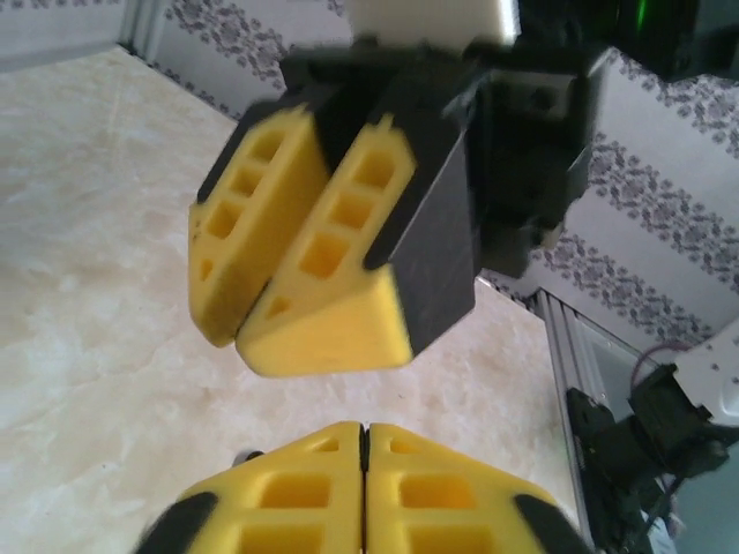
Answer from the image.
Is it more than 0.2 metres from the camera to point column 281, row 440?

yep

What is the distance between the camera and point column 718, row 256? In m, please. Reply in plain English.

The distance from the camera to point column 718, row 256 is 0.664 metres.

How far from the camera would you say point column 331, row 154 is? In m, please. Reply in plain English.

The distance between the camera and point column 331, row 154 comes out to 0.130 metres.

